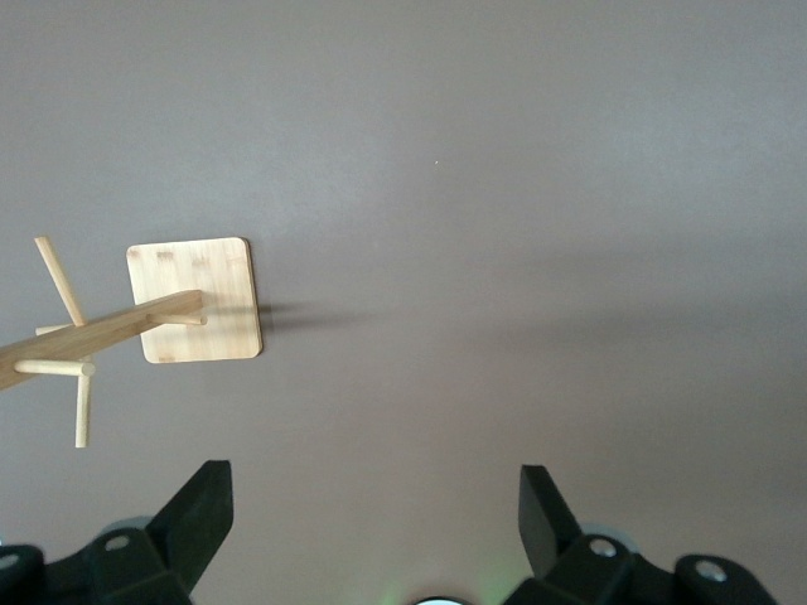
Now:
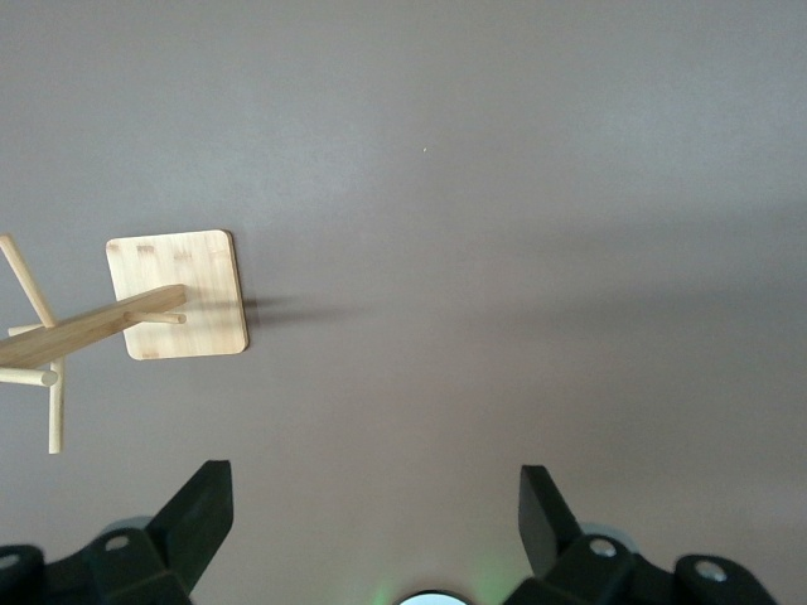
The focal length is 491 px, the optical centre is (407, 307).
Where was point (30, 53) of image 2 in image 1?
[63, 69]
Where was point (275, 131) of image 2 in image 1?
[292, 143]
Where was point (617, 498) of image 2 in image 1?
[622, 504]
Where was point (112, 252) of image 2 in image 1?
[133, 258]
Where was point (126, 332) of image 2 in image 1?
[143, 335]
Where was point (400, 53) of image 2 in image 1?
[413, 70]
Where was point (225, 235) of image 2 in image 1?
[242, 242]
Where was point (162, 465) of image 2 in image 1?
[174, 468]
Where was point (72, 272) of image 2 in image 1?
[93, 277]
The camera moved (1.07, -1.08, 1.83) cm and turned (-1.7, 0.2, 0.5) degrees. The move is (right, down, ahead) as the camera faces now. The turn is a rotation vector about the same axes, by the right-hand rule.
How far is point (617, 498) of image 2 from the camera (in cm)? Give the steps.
Match in image 1: (622, 504)
Lens distortion: small
Without the rotation = (622, 504) rotated by (1.7, -0.2, -0.5) degrees = (619, 485)
Shift in y = 485 - 498 = -13 px
Pixels from centre = 485 - 307 = 178 px
Depth = (focal length * move down - pixels from centre * move ahead) / shift = (491 * (-1.08) - 178 * 1.83) / (-13) = (-530.28 - 325.74) / (-13) = -856.02 / (-13) = 65.8 cm
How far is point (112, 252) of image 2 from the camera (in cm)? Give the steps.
Match in image 1: (133, 258)
Lens distortion: small
Without the rotation = (133, 258) rotated by (1.7, -0.2, -0.5) degrees = (129, 246)
Shift in x = 129 - 112 = 17 px
Pixels from centre = 129 - 407 = -278 px
Depth = (focal length * move right - pixels from centre * move ahead) / shift = (491 * 1.07 - (-278) * 1.83) / 17 = (525.37 - (-508.74)) / 17 = 1034.11 / 17 = 60.8 cm
